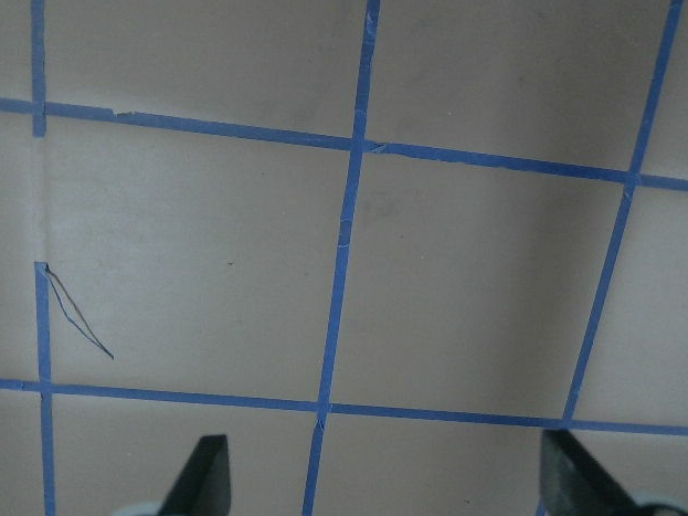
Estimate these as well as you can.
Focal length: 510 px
Of the spot at column 251, row 117 and the spot at column 358, row 375, the more remote from the camera is the spot at column 358, row 375.
From where the picture was taken, the spot at column 606, row 167 is about 436 mm away.
Looking through the camera, the spot at column 588, row 393 is about 495 mm away.
The depth of the spot at column 199, row 290 is 439 mm.
The distance between the camera and the spot at column 599, row 347 comes out to 482 mm.
In the real scene, the spot at column 199, row 290 and the spot at column 251, row 117 are separated by 151 mm, point to point.
